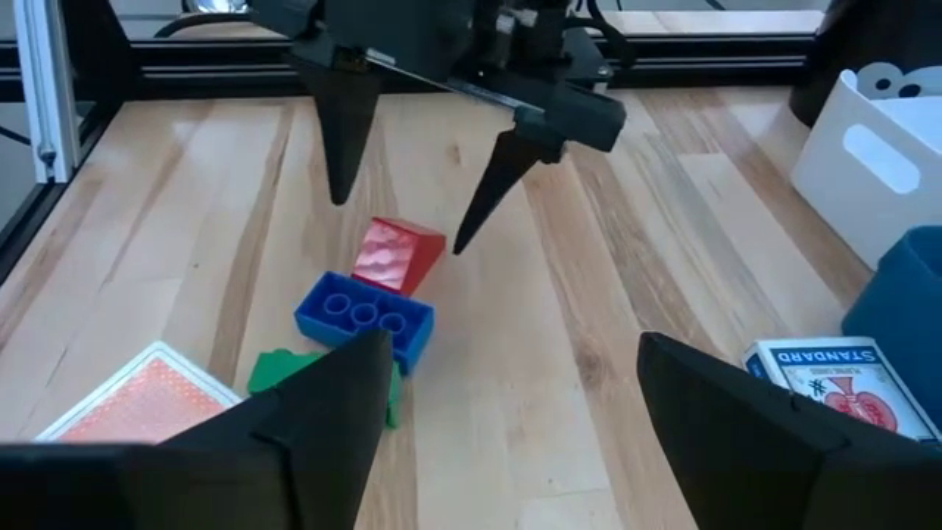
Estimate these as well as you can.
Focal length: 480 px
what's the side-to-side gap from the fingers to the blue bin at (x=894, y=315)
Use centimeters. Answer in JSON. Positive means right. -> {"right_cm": 20.3}
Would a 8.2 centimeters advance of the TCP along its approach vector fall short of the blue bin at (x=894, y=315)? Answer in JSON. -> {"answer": true}
